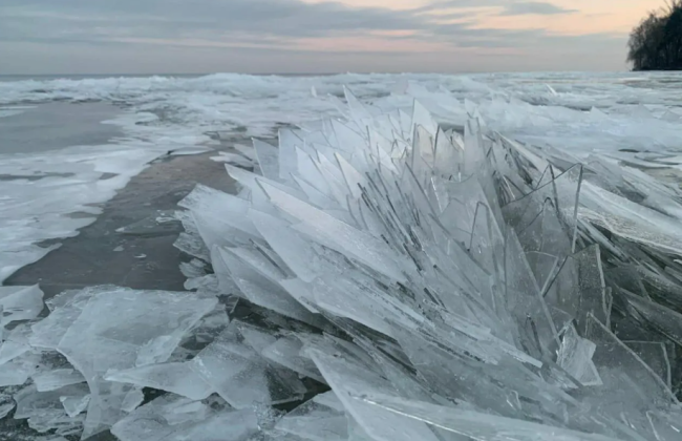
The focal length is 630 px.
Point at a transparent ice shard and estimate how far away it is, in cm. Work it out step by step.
Pixel: (126, 339)
Edges: (84, 432), (195, 293)
Span in pixels = sqrt((195 - 84)**2 + (432 - 293)**2) = 178 px
Physical span ~ 42.0 cm
Depth = focal length * physical span / span in pixels = 630 * 42.0 / 178 = 148.7 cm
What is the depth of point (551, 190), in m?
1.650
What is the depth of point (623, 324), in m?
1.356
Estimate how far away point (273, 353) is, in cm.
138.5
